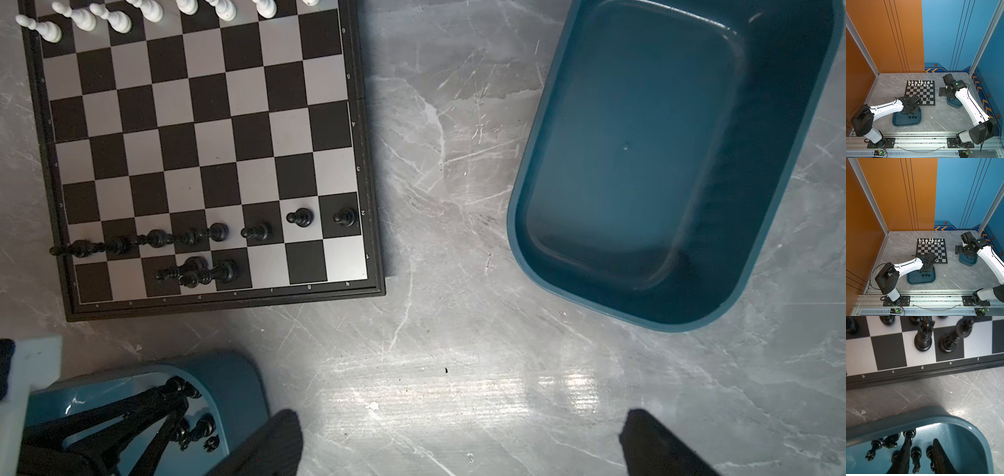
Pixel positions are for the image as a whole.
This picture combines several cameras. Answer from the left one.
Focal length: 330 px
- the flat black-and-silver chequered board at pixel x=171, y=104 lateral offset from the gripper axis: 25.4 centimeters to the left.
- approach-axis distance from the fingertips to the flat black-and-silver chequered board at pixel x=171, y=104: 25.6 centimeters.
